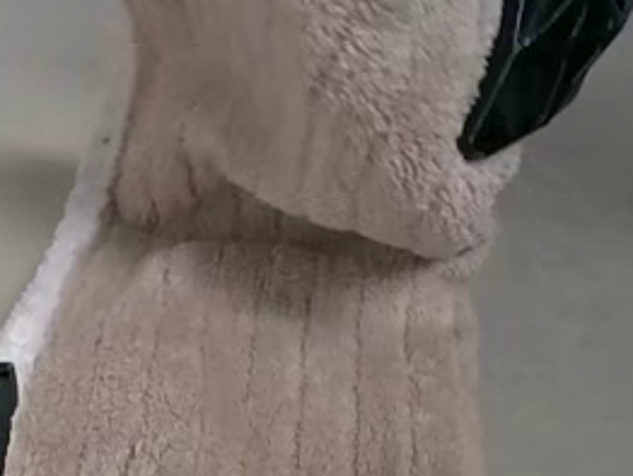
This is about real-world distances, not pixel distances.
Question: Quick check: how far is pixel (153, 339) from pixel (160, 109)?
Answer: Approx. 5.4 cm

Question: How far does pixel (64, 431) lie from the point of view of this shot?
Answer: Approx. 18.1 cm

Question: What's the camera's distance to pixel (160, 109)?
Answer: Approx. 21.9 cm

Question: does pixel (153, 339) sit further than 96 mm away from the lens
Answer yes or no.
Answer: Yes

